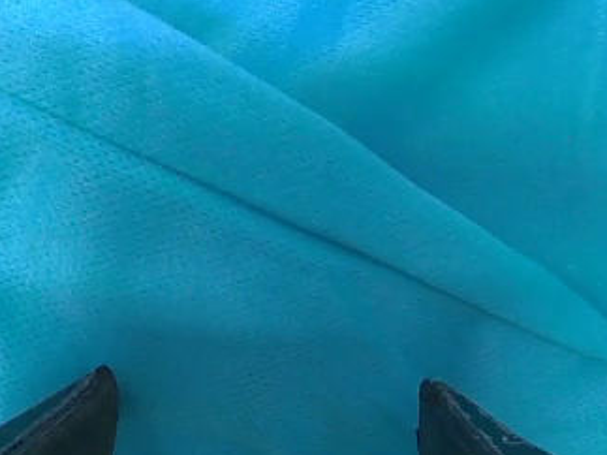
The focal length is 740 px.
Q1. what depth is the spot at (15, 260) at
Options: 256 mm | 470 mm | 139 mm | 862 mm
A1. 139 mm

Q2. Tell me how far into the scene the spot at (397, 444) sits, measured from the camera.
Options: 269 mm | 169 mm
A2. 169 mm

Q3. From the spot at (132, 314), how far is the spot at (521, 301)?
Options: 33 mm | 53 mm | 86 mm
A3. 86 mm

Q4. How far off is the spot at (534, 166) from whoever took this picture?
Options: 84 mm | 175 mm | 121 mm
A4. 175 mm

